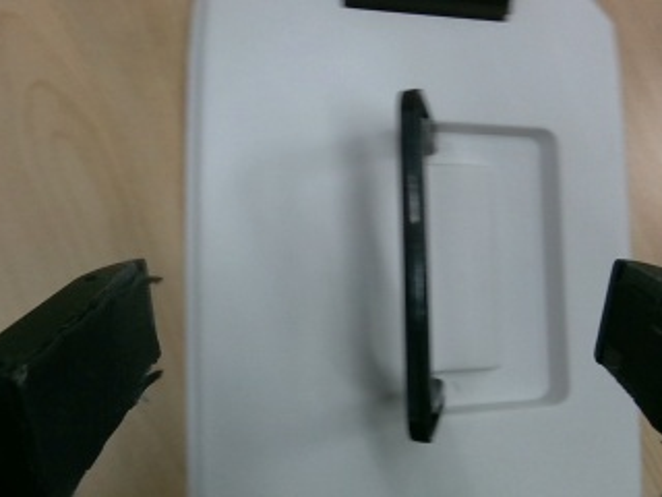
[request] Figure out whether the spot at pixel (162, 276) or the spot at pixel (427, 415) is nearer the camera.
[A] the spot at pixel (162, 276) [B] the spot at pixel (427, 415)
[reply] B
